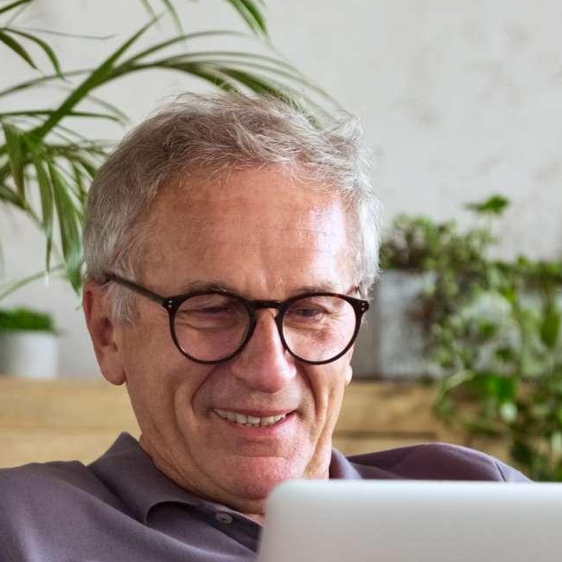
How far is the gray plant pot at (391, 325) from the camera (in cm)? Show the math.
Opposite edges: (392, 270), (393, 381)
Real size ~ 21.0 cm
Apparent size = sqrt((393 - 392)**2 + (381 - 270)**2) = 111 px
Focal length ~ 1710 px
Distance from the camera = focal length * real size / apparent size = 1710 * 21.0 / 111 = 323.5 cm
